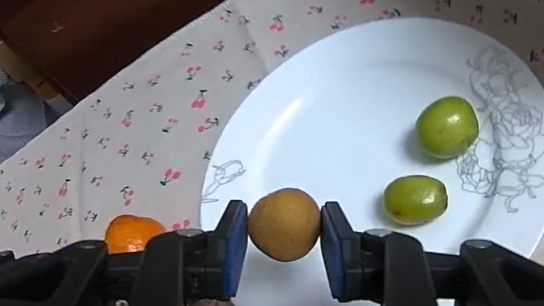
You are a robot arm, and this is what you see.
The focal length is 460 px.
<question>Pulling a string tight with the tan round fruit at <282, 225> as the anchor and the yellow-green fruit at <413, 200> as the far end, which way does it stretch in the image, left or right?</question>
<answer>right</answer>
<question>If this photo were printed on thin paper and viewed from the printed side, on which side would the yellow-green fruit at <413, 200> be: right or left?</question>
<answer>right</answer>
